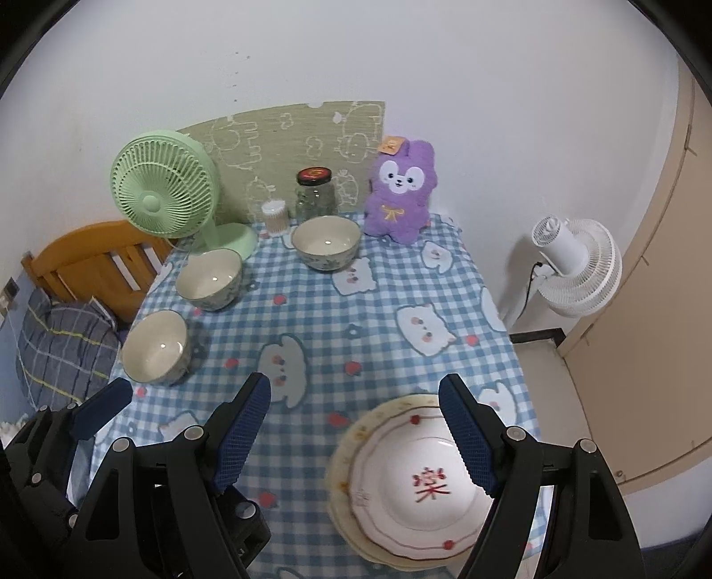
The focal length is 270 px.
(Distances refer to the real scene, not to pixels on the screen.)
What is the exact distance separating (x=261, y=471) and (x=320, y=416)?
108 mm

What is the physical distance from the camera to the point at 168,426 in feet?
1.017

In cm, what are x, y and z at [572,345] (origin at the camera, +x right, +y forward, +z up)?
(111.6, 106.3, -20.4)

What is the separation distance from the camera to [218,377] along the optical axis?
0.367 m

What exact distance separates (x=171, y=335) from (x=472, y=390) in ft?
1.524

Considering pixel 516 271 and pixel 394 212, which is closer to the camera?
pixel 394 212

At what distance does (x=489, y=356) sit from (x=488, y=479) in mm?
362

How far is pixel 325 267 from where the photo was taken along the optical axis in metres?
0.468

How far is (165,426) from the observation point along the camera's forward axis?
0.309m

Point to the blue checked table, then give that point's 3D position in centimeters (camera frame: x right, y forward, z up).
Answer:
[356,303], at (0.4, 45.6, 0.4)

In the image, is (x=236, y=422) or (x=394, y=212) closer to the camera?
(x=236, y=422)

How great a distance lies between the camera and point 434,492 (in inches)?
9.58

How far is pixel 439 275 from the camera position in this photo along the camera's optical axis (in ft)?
1.646

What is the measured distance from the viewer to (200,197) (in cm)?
36.2

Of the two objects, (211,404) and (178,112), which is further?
(178,112)

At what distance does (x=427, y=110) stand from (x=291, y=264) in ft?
1.424

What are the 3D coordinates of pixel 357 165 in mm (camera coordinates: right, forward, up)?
(7, 550, 310)

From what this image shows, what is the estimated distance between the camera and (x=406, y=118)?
0.467 meters
